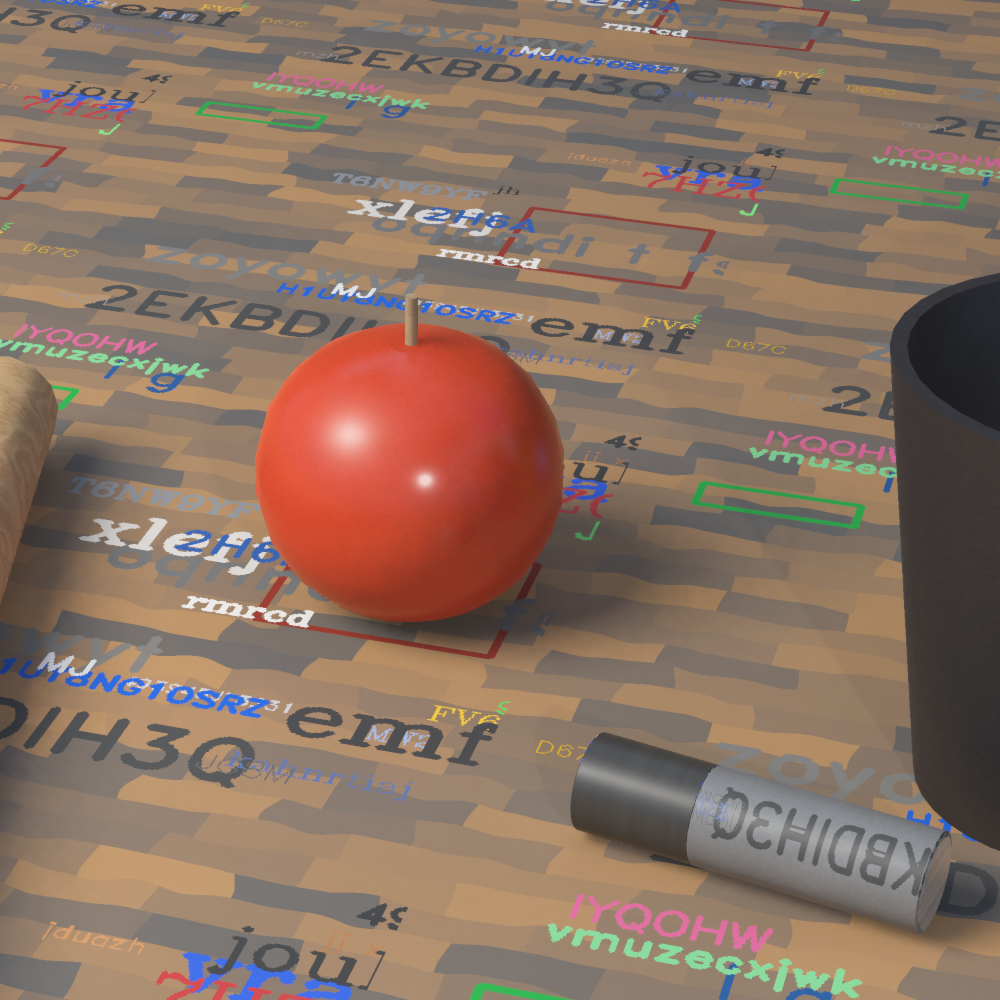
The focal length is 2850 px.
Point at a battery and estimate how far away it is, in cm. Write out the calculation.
Pixel: (762, 831)
Endpoints: (576, 774), (944, 886)
Span in the image = sqrt((944 - 576)^2 + (886 - 774)^2) = 385 px
Actual span: about 6.7 cm
Depth = focal length * actual span / span in the image = 2850 * 6.7 / 385 = 49.6 cm
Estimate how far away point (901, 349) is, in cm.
49.4
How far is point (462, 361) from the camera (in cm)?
55.5
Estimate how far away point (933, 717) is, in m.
0.511
